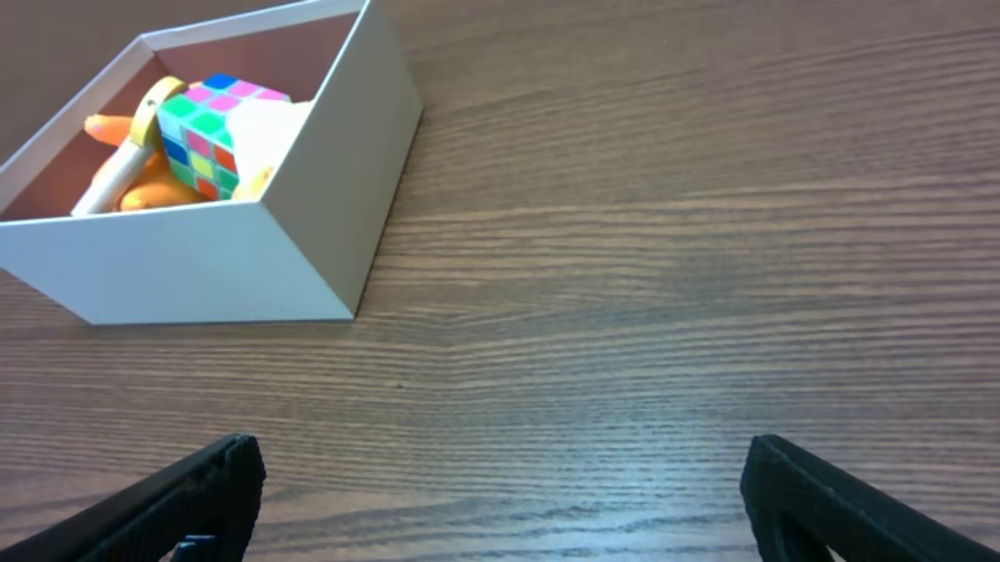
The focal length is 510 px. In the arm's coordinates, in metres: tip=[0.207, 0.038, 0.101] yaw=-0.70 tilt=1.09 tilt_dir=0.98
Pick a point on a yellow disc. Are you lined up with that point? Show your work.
Yellow disc: pixel (144, 133)
Going straight down, the gripper lands at: (560, 560)
Gap right in the image ≈ -0.219 m
Gap up in the image ≈ 0.213 m
Image right, in the arm's axes = (cos(yaw), sin(yaw)) = (cos(-0.70), sin(-0.70)) = (0.765, -0.644)
Image up, in the arm's axes = (-sin(yaw), cos(yaw)) = (0.644, 0.765)
Move = gap right × image right + gap up × image up = -0.219 × (0.765, -0.644) + 0.213 × (0.644, 0.765) = (-0.030, 0.304) m
Target = tip + move = (0.207, 0.038) + (-0.030, 0.304) = (0.177, 0.342) m
Length of the move = √((-0.030)² + 0.304²) = 0.305 m
Lined up (within 0.02 m)? 0.305 ≥ 0.02, so no
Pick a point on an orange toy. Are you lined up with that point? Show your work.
Orange toy: pixel (158, 189)
Going straight down, the gripper lands at: (560, 560)
Gap right in the image ≈ -0.222 m
Gap up in the image ≈ 0.194 m
Image right, in the arm's axes = (cos(yaw), sin(yaw)) = (cos(-0.70), sin(-0.70)) = (0.765, -0.644)
Image up, in the arm's axes = (-sin(yaw), cos(yaw)) = (0.644, 0.765)
Move = gap right × image right + gap up × image up = -0.222 × (0.765, -0.644) + 0.194 × (0.644, 0.765) = (-0.045, 0.291) m
Target = tip + move = (0.207, 0.038) + (-0.045, 0.291) = (0.162, 0.329) m
Length of the move = √((-0.045)² + 0.291²) = 0.294 m
Lined up (within 0.02 m)? 0.294 ≥ 0.02, so no
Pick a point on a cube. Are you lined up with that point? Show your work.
Cube: pixel (192, 111)
Going straight down, the gripper lands at: (560, 560)
Gap right in the image ≈ -0.185 m
Gap up in the image ≈ 0.218 m
Image right, in the arm's axes = (cos(yaw), sin(yaw)) = (cos(-0.70), sin(-0.70)) = (0.765, -0.644)
Image up, in the arm's axes = (-sin(yaw), cos(yaw)) = (0.644, 0.765)
Move = gap right × image right + gap up × image up = -0.185 × (0.765, -0.644) + 0.218 × (0.644, 0.765) = (-0.001, 0.286) m
Target = tip + move = (0.207, 0.038) + (-0.001, 0.286) = (0.206, 0.324) m
Length of the move = √((-0.001)² + 0.286²) = 0.286 m
Lined up (within 0.02 m)? 0.286 ≥ 0.02, so no
